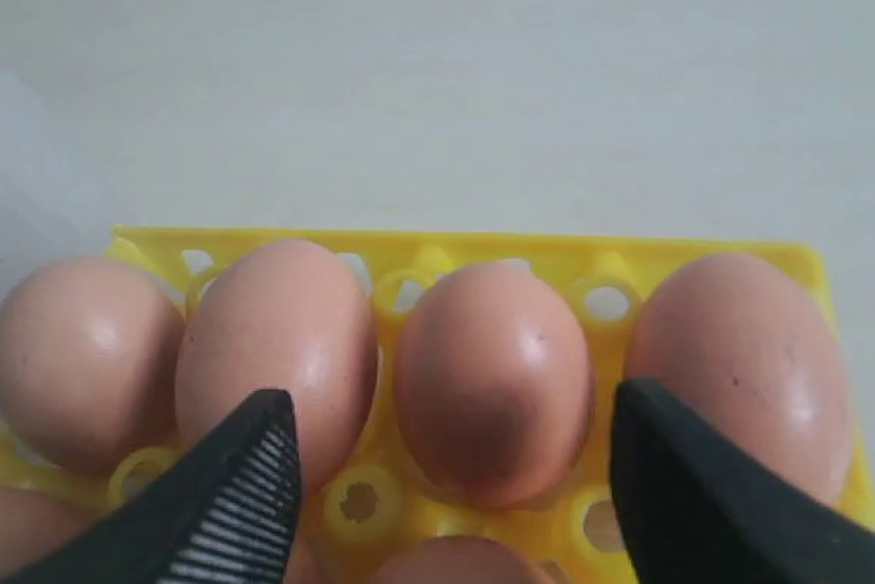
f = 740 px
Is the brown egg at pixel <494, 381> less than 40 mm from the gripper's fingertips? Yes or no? yes
